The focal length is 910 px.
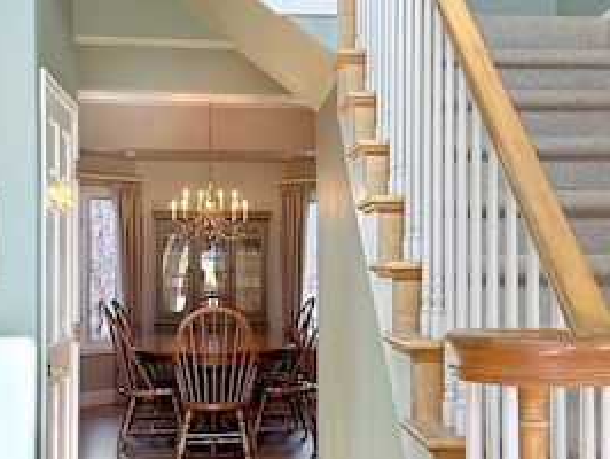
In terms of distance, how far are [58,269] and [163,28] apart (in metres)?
1.32

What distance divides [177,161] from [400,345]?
748 cm

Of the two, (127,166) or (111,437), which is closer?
(111,437)

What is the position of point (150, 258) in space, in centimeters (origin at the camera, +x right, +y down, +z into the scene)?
(-157, 30, 938)

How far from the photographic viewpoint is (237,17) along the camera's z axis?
149 inches

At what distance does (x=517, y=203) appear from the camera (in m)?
1.52

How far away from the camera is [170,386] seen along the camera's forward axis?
650cm

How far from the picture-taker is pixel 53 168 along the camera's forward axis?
12.8ft

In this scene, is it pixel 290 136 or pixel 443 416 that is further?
pixel 290 136

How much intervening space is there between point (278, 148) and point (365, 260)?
6095 millimetres

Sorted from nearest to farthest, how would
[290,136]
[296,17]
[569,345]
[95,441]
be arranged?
1. [569,345]
2. [296,17]
3. [95,441]
4. [290,136]

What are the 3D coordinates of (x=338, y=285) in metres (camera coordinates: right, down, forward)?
(0.13, 0.22, 3.58)

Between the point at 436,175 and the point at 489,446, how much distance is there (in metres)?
0.62

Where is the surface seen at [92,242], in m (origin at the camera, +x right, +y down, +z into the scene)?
(-2.08, 0.13, 9.08)

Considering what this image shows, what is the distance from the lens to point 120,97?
201 inches

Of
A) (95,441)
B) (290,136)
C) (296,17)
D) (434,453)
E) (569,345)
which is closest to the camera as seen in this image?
(569,345)

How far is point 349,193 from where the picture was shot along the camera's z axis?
3.05 m

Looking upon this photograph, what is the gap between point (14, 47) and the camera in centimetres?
341

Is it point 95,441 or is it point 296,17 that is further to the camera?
point 95,441

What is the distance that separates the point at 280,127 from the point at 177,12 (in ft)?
13.5

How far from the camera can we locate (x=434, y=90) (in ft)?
6.70

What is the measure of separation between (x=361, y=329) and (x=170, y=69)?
256 centimetres

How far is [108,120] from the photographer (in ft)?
27.4
